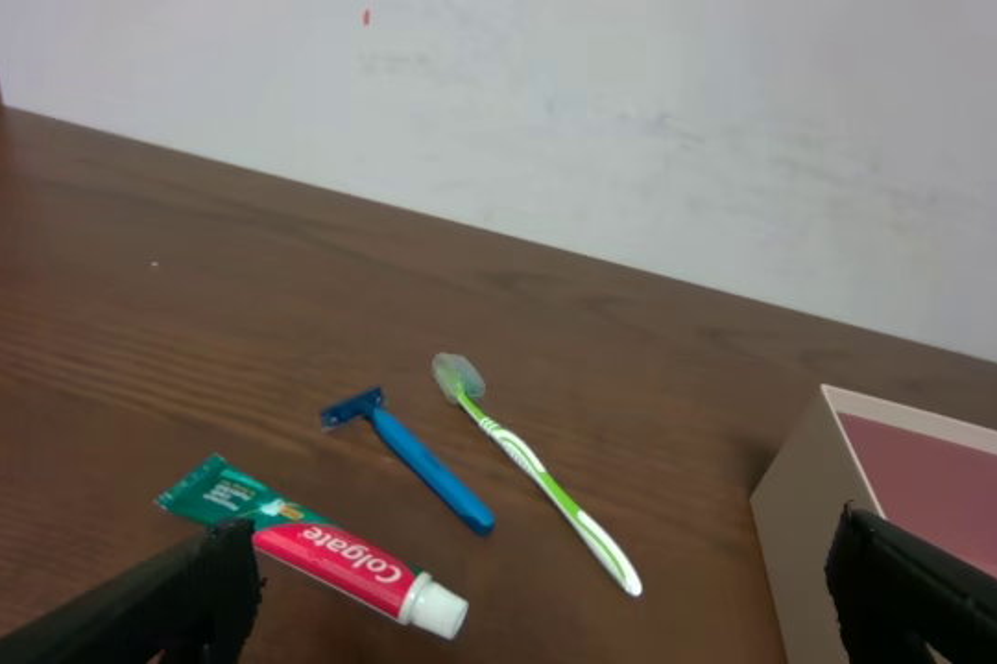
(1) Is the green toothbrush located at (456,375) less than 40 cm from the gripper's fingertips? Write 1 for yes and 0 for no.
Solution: 1
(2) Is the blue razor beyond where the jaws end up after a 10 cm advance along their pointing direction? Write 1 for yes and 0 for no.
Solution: 1
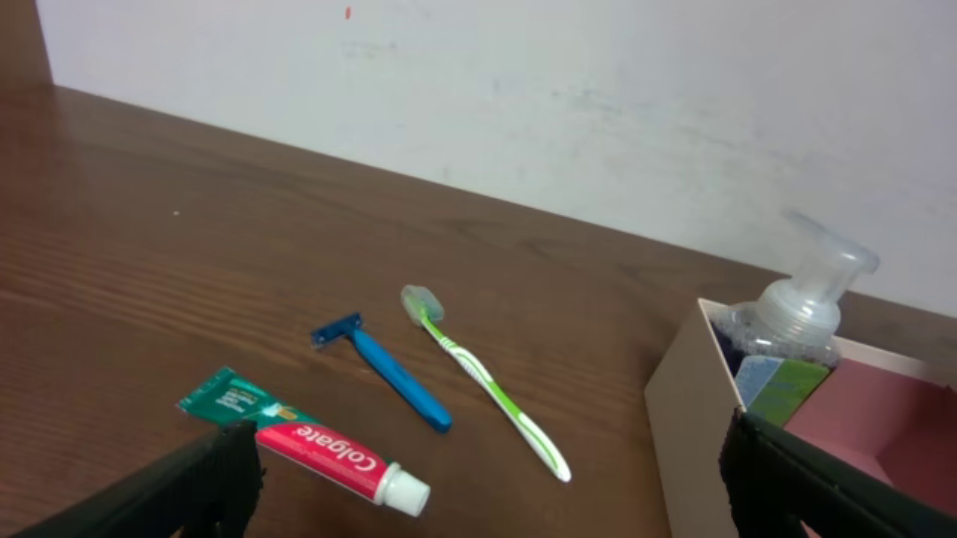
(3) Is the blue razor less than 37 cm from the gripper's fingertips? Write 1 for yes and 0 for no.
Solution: 1
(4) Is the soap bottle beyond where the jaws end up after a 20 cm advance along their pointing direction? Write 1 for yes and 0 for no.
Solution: 0
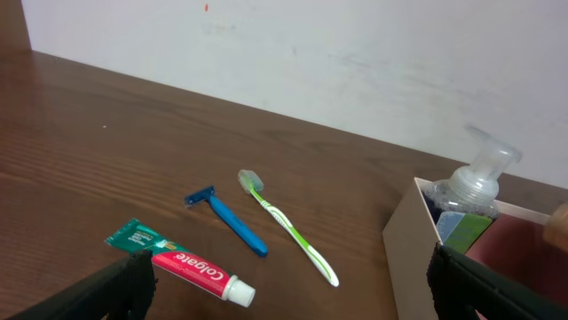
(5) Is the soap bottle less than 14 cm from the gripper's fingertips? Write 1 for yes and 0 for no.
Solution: 0
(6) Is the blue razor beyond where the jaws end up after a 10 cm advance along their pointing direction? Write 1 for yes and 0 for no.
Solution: 1
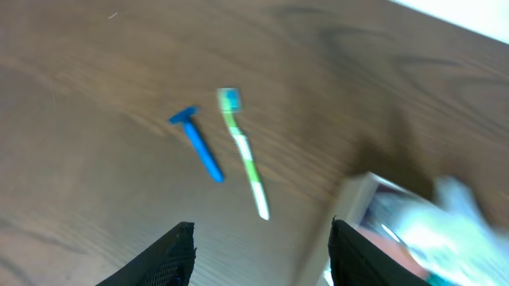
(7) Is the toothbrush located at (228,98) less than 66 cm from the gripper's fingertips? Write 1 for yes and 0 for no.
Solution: 1
